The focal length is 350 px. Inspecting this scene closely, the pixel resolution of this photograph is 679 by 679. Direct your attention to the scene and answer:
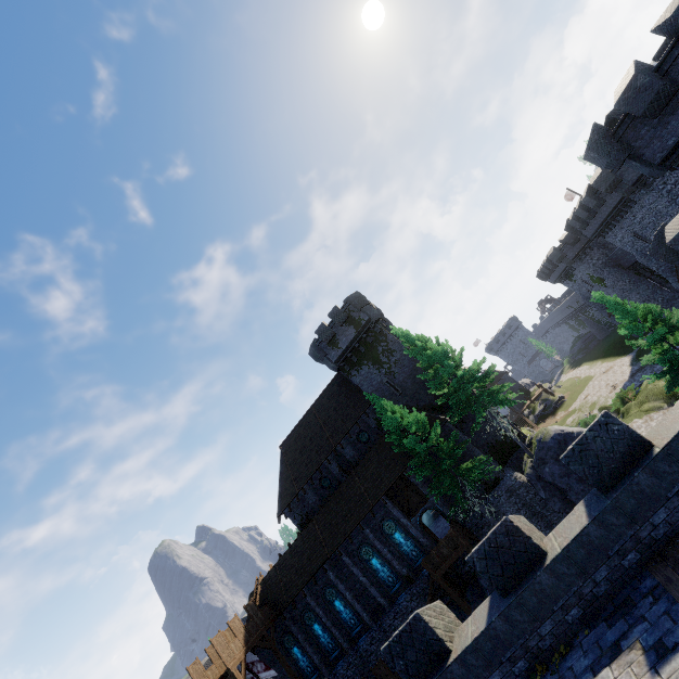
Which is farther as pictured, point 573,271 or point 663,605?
point 573,271

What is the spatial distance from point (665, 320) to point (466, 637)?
79.0ft

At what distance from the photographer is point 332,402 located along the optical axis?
36.5 meters

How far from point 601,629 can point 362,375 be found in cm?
2785

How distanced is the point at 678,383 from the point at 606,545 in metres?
21.6

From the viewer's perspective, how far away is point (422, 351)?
26275mm

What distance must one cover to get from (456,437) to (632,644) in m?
19.8

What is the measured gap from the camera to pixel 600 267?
47.6 m

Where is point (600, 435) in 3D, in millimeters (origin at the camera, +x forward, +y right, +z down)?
(6992, 5273, 1938)

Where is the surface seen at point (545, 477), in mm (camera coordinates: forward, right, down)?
(22824, 13550, 9098)

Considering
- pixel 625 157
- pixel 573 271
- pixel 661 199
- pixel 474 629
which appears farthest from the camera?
pixel 573 271

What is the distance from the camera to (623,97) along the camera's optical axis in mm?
15400

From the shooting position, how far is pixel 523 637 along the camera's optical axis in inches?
270

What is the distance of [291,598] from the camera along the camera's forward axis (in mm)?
30377

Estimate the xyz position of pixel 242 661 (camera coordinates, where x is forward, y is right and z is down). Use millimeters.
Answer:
(25316, -6997, 23296)

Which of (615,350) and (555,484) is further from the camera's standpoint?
(615,350)

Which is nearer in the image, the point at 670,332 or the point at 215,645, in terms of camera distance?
the point at 670,332

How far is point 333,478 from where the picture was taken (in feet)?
111

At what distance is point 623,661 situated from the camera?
17.7 ft

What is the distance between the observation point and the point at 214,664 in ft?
88.3

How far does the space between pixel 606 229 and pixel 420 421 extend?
3124 cm

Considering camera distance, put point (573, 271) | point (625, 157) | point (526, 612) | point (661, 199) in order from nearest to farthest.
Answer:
point (526, 612), point (625, 157), point (661, 199), point (573, 271)

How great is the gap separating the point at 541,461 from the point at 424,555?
11963mm
